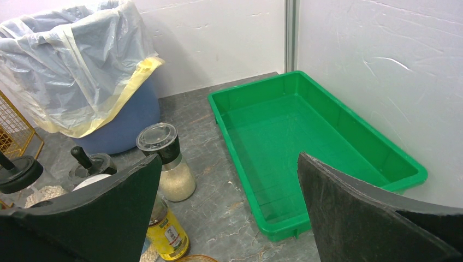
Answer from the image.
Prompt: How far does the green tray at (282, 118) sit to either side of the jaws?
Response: Something like 12.2 cm right.

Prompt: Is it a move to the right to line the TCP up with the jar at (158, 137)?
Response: no

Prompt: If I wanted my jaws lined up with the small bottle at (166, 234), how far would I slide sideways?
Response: From here, 7.8 cm left.

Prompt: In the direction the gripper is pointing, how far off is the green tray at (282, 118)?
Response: About 29.0 cm.

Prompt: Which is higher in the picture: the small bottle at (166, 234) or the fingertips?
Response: In the picture, the fingertips appear higher than the small bottle at (166, 234).

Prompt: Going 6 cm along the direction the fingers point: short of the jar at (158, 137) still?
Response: yes

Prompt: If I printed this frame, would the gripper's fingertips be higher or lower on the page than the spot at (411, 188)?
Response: The gripper's fingertips are higher in the frame.

